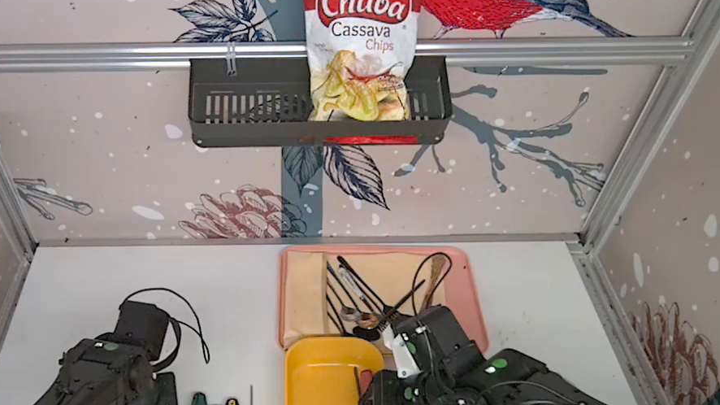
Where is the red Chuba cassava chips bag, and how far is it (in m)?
(368, 78), 0.869 m
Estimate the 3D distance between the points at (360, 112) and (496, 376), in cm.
45.3
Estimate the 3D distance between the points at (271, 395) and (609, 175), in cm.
79.2
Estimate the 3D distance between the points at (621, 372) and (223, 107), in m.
0.818
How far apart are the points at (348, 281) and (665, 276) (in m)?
0.584
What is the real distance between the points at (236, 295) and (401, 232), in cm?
39.3
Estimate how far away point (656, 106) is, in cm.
101.8
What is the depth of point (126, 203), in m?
1.219
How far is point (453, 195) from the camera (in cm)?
121.9
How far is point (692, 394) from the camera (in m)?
0.986
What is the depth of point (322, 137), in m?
0.916
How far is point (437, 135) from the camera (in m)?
0.927
